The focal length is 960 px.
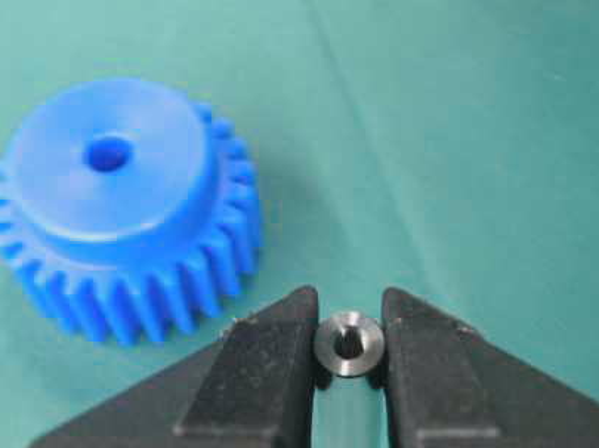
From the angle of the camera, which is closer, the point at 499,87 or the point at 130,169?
the point at 130,169

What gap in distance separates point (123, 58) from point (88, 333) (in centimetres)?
12.2

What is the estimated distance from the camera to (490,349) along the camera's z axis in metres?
0.121

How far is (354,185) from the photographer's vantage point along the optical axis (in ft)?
1.063

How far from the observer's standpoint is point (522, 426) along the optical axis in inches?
3.80

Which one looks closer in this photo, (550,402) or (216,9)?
(550,402)

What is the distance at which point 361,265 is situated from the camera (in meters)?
0.306

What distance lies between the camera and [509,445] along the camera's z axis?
0.302 ft

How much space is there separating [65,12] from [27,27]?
0.016 meters

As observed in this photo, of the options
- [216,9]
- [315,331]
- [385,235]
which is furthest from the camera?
[216,9]

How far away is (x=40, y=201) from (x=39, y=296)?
3.2cm

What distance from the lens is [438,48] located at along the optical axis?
35.9cm

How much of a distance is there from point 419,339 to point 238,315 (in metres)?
0.178

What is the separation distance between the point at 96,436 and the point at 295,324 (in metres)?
0.041

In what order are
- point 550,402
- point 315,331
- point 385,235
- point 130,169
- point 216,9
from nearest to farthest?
point 550,402
point 315,331
point 130,169
point 385,235
point 216,9

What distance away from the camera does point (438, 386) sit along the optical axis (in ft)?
0.356

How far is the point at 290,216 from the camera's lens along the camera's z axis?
0.318 metres

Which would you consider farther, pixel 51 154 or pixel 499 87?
pixel 499 87

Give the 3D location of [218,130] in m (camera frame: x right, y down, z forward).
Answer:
(-0.025, -0.029, 0.301)

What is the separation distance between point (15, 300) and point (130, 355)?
44 millimetres

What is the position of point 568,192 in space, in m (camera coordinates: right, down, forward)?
(0.089, -0.010, 0.317)

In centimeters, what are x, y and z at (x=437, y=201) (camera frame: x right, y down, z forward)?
(4.6, -0.7, 31.8)

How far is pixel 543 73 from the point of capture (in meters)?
0.348
